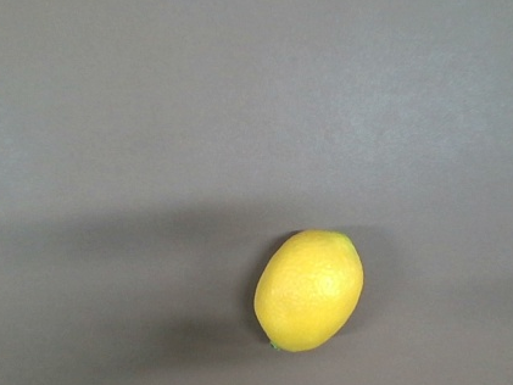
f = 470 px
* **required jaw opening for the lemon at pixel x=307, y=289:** 6.3 centimeters
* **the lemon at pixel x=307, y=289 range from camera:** 28.8 centimeters
